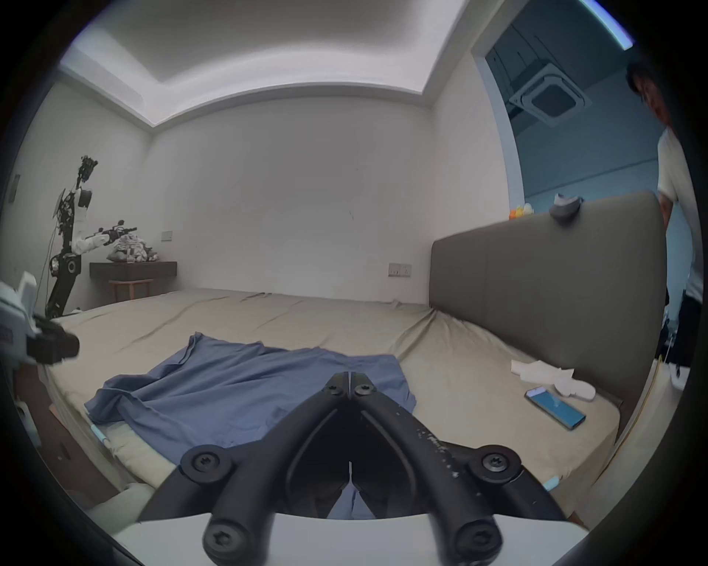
what depth is the surface at (438, 394) at
In m, please. Round it.
Approx. 0.39 m.
Guess how far the surface at (278, 385) is from the lens. In m, please. Round it.
Approx. 0.40 m.
farther from camera: the surface at (303, 240) than the surface at (268, 347)?
Yes.
